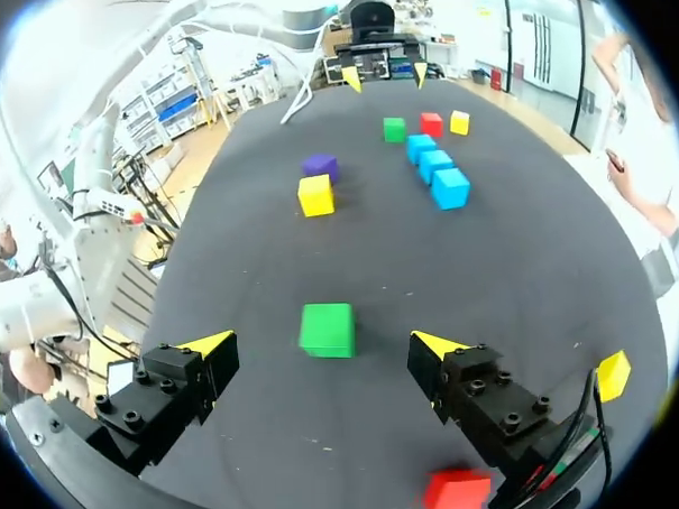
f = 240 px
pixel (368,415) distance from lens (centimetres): 12.9
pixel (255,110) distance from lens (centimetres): 57.3
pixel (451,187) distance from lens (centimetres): 20.6
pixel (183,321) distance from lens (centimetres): 19.1
